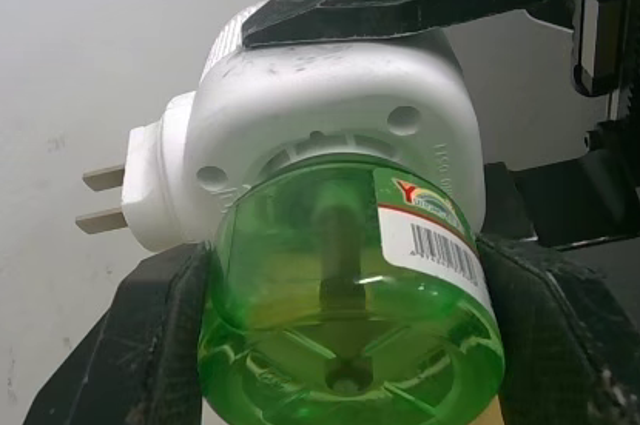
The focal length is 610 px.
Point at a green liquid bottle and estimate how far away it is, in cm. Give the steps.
Position in the image: (350, 339)
Edges: (199, 343), (482, 272)
Apparent size = √((482 − 199)² + (343 − 272)²) = 292 px
Actual size ≈ 4.0 cm
Depth = focal length × actual size ÷ apparent size = 610 × 4.0 ÷ 292 = 8.4 cm
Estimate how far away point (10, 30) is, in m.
0.246
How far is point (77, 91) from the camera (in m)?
0.282
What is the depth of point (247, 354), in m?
0.081
